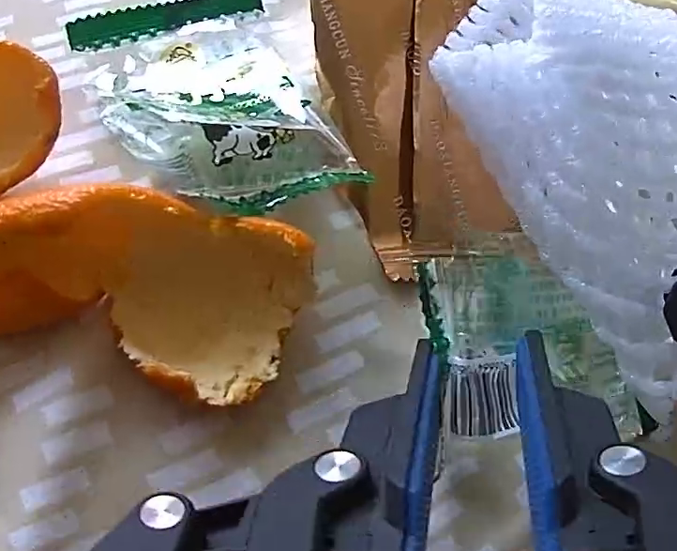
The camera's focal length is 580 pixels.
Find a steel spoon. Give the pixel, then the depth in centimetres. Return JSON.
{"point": null, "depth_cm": null}
Kindly provide the distance between the brown snack packet @ (x=385, y=109) and the surface at (x=214, y=252). Report lengths in centimetres. Return JSON.
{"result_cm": 5.8}
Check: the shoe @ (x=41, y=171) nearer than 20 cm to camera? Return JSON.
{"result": null}
